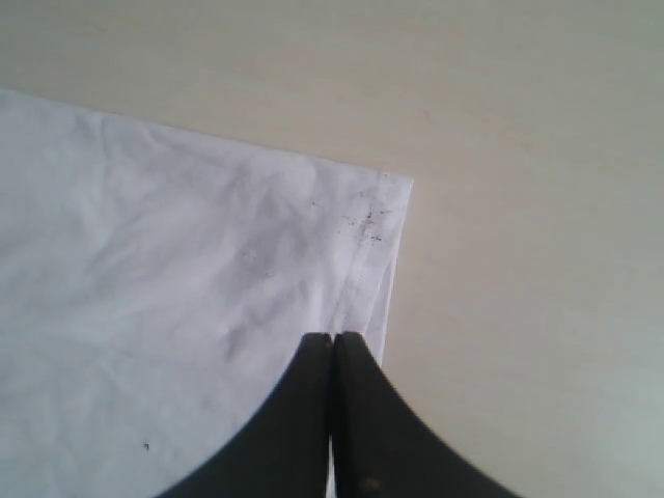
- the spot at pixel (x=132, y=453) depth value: 26.6 centimetres
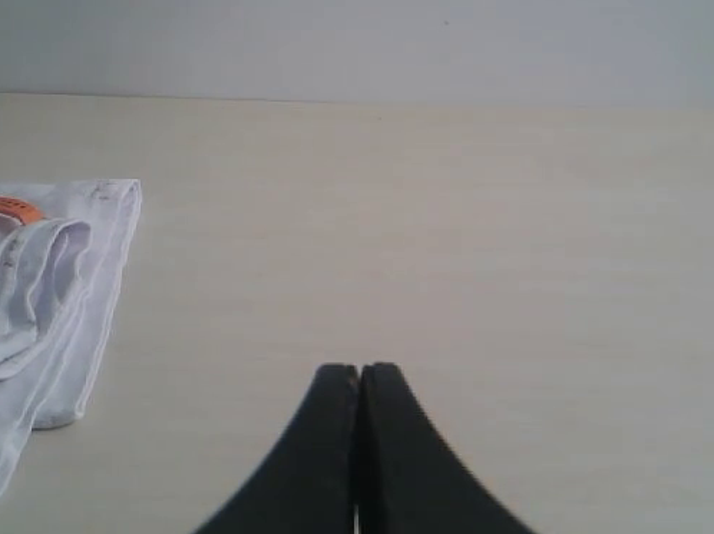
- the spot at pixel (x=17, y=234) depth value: 42.8 centimetres
